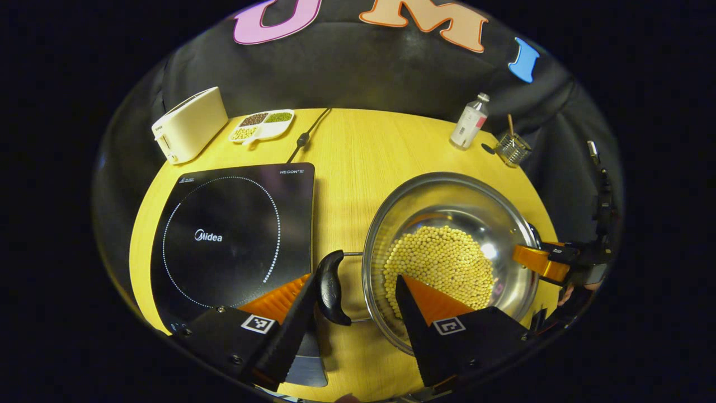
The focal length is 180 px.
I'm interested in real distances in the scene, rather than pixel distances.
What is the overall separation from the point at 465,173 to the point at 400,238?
0.253 meters

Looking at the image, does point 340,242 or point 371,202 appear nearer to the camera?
point 340,242

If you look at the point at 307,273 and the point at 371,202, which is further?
the point at 371,202

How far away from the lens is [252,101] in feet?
1.253

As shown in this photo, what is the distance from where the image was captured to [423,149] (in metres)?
0.368

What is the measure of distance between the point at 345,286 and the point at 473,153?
0.470m

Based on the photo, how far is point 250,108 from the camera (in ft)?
1.321

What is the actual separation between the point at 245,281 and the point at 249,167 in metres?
0.180

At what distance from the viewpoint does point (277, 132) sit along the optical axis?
33.7 cm

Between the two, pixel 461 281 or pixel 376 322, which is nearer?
pixel 376 322

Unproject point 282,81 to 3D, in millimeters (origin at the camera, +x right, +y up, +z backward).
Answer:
(-209, 386, -347)

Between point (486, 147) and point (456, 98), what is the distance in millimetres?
202

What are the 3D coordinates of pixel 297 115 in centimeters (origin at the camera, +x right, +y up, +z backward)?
(-16.6, 27.7, -41.0)

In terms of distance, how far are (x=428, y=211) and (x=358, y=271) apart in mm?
127

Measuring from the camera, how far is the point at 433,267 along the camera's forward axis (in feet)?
0.665

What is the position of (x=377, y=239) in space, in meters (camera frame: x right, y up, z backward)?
(0.017, -0.036, -0.158)

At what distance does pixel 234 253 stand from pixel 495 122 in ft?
2.551

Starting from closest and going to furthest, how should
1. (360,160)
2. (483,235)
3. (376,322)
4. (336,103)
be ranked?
1. (376,322)
2. (483,235)
3. (360,160)
4. (336,103)

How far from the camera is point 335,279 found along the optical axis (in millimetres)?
132

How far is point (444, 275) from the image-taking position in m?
0.197

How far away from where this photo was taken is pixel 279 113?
38.9 cm

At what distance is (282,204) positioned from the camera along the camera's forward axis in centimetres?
19.6

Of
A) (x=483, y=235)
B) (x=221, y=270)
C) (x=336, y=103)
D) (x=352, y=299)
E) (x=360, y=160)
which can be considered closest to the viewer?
(x=221, y=270)
